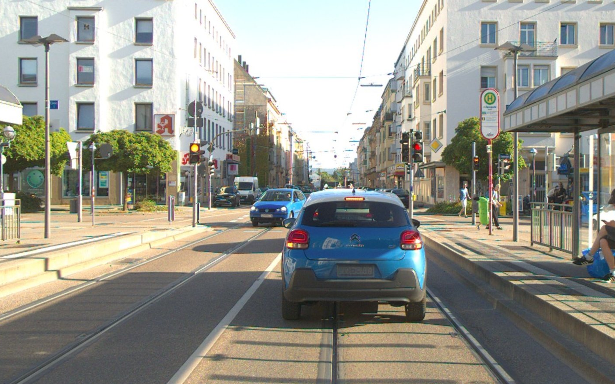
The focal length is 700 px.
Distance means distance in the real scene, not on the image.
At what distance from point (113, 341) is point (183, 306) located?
2042 mm

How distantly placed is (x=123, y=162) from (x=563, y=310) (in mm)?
38384

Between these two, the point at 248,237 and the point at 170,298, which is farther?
the point at 248,237

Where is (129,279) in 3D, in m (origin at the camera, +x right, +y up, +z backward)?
(-3.01, -1.42, -12.17)

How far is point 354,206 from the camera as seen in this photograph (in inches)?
313

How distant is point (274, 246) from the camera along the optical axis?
60.4 feet

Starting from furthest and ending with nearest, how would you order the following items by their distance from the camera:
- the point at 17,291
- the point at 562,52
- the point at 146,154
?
the point at 562,52 > the point at 146,154 > the point at 17,291

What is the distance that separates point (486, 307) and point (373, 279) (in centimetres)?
211

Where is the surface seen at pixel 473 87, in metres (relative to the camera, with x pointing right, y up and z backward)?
(12.48, 7.45, -51.92)

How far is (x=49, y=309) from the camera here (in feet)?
30.0

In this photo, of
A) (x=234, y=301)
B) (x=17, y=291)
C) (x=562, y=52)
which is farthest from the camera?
(x=562, y=52)

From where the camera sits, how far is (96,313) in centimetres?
881

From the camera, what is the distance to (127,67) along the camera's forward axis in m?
53.1

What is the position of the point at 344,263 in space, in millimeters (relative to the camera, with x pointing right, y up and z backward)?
(411, -748, -7738)

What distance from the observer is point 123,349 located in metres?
6.90

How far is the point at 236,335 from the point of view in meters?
7.34

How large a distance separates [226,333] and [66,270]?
19.5 ft

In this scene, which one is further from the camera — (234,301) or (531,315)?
(234,301)

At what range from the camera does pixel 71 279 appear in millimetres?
11965

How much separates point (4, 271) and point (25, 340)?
3.41 meters

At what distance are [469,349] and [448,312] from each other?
2133mm

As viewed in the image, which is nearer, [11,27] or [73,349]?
[73,349]

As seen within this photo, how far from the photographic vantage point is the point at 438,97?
56.2 meters
